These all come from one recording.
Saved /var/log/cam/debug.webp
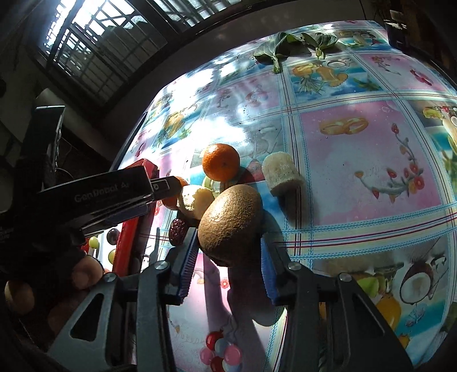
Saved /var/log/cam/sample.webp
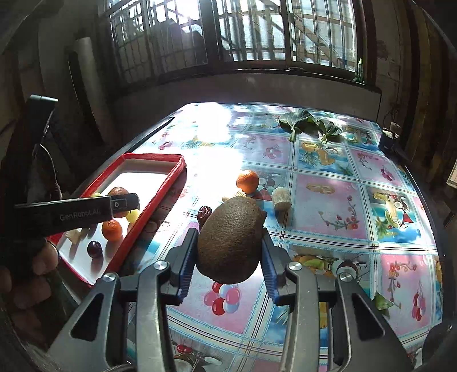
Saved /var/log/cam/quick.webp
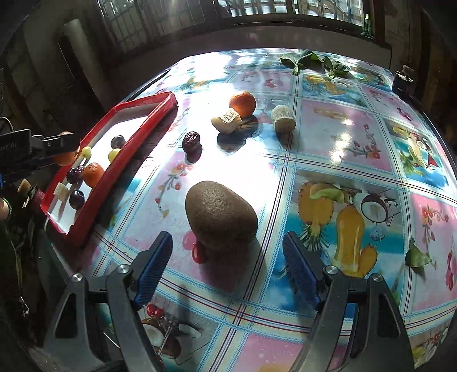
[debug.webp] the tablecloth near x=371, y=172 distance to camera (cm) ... 10.5
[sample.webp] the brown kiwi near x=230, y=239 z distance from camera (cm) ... 9.9
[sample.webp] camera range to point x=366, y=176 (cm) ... 28.3
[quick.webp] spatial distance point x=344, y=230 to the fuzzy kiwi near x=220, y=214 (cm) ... 10.4
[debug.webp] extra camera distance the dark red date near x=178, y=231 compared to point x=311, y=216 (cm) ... 4.2
